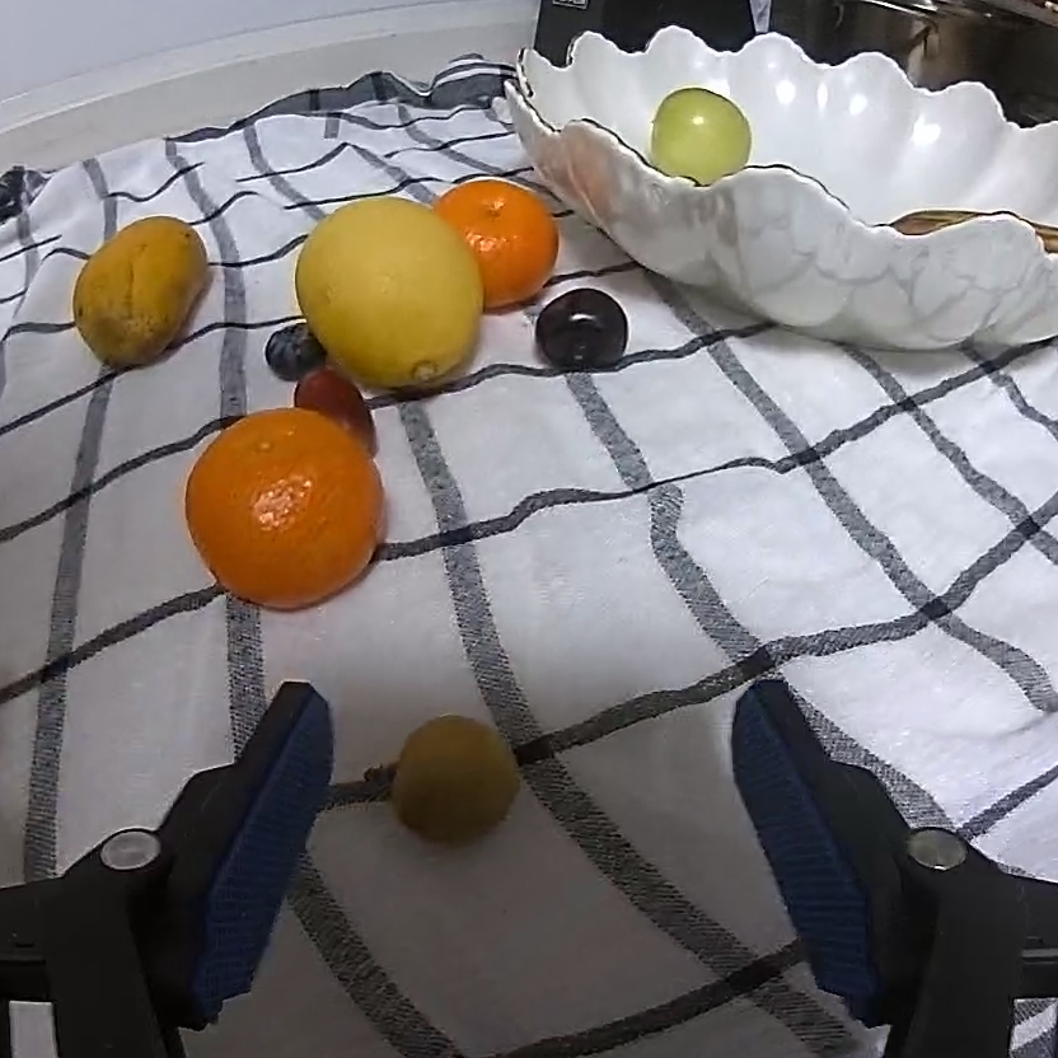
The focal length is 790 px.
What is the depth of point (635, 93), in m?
0.366
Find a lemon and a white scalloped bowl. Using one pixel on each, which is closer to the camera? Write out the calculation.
Lemon: pixel (388, 280), depth ≈ 20.9 cm
White scalloped bowl: pixel (853, 149), depth ≈ 37.4 cm
Compare the depths: 20.9 < 37.4
Closer to the camera: lemon
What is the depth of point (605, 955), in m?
0.117
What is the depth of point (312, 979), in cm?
11.2
